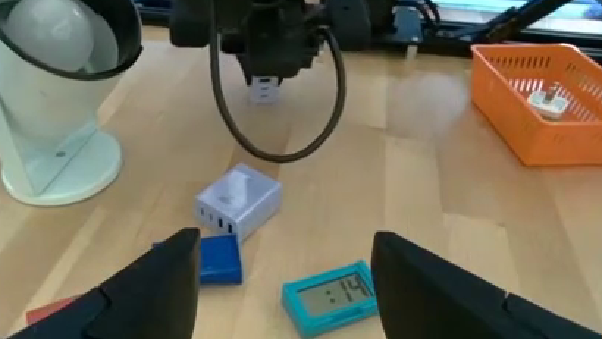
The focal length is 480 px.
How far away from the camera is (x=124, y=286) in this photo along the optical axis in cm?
7.2

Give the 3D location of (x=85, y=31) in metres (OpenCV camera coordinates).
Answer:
(-0.154, -0.099, 0.323)

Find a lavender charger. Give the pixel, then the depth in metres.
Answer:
(238, 198), 0.363 metres

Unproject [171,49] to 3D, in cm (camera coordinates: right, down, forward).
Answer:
(-17.3, -16.0, 61.3)

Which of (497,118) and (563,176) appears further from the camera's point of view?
(497,118)

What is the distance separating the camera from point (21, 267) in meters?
0.32

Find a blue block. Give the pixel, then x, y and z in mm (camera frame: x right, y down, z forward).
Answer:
[220, 260], at (-57, 63, 328)

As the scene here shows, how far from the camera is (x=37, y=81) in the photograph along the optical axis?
284 millimetres

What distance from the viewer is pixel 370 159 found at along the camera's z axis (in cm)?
45.8

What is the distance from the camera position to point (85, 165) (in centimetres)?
40.4

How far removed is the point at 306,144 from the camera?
469mm

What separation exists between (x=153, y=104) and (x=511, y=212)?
0.36 meters

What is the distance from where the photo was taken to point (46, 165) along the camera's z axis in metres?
0.39

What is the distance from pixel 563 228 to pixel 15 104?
1.401 feet

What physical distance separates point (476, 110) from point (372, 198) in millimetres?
200

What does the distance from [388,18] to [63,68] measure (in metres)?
0.44

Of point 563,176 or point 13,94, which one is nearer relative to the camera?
point 13,94

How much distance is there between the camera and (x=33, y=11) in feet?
0.98

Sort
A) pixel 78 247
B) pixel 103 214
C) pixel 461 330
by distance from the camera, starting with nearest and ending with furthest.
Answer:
pixel 461 330 → pixel 78 247 → pixel 103 214
